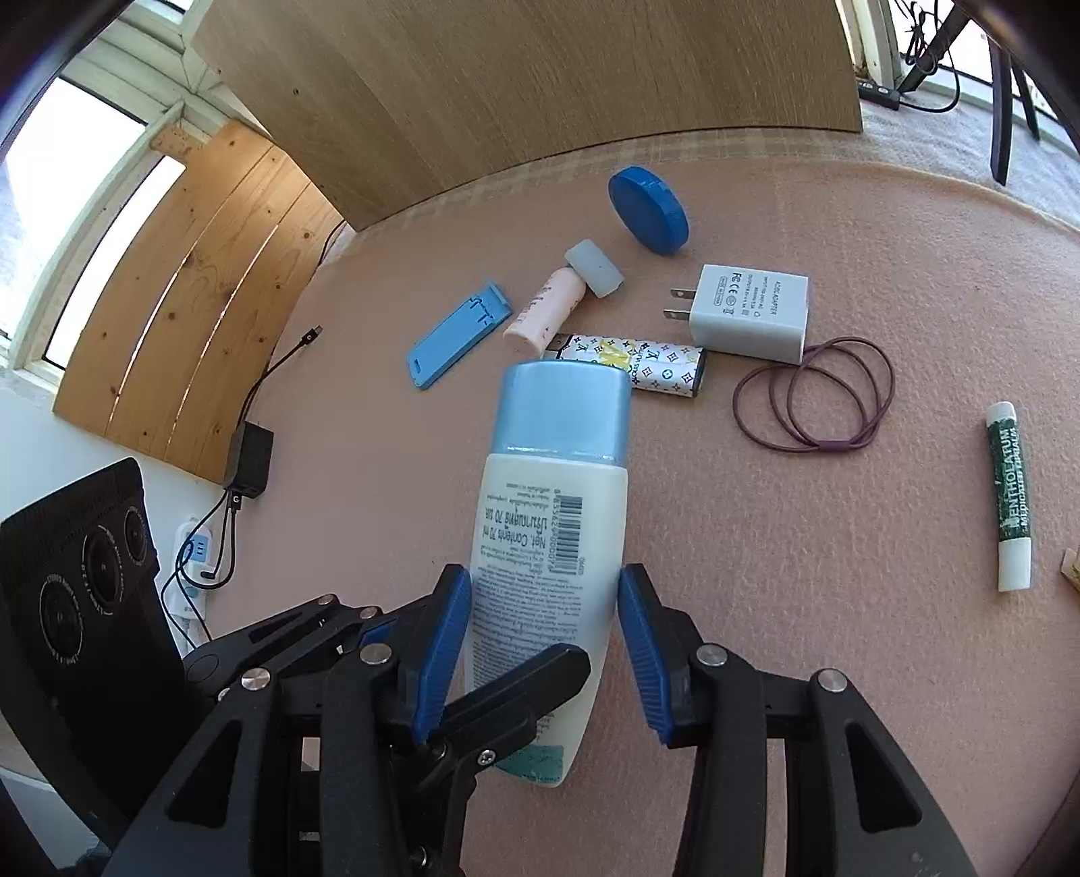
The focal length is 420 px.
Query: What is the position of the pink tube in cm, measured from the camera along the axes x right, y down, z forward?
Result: (0.0, -6.9, 18.3)
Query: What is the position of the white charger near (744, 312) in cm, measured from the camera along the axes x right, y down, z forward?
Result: (7.7, -6.0, 13.8)
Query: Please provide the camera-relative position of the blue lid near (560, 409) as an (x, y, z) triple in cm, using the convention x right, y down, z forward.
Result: (0.5, -1.6, 11.5)
